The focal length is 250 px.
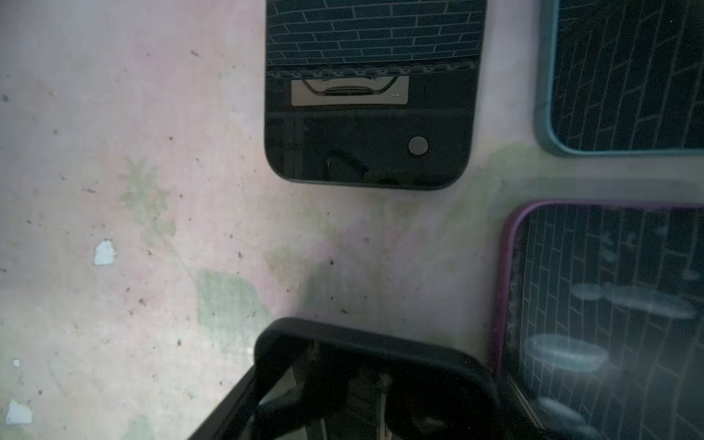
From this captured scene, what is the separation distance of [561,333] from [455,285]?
0.035 metres

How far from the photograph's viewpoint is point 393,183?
0.286 ft

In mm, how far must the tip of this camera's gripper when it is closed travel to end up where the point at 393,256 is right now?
44

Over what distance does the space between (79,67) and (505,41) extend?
0.535 feet

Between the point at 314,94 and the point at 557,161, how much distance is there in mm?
87

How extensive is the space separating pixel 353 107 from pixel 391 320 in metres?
0.076

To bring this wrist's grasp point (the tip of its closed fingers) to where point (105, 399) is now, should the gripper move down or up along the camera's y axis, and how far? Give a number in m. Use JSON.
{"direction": "down", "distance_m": 0.023}

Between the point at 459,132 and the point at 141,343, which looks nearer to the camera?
the point at 459,132

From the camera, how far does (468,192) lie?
9.0 centimetres

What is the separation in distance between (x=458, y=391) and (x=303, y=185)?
0.079 m

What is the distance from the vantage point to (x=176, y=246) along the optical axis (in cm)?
10.4

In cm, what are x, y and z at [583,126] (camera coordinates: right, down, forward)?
(7.2, -3.1, 7.9)

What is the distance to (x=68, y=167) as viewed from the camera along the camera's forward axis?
0.106 m

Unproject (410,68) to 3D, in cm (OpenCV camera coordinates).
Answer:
(1.7, -5.0, 8.2)

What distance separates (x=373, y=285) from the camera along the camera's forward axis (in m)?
0.097

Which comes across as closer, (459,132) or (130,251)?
(459,132)

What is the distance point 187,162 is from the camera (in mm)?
100

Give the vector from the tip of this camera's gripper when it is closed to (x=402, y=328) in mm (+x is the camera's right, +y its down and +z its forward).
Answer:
(19, -14, 3)

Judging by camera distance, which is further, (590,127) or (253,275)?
(253,275)

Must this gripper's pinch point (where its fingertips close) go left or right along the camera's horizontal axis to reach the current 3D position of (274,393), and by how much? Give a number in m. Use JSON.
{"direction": "left", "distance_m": 0.027}

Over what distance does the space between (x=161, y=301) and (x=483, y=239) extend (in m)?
0.135

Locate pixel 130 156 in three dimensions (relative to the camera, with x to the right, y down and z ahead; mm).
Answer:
(-94, -28, 102)

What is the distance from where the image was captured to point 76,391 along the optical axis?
11.7cm

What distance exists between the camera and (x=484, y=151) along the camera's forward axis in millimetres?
88

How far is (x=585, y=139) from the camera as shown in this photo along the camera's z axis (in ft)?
0.260
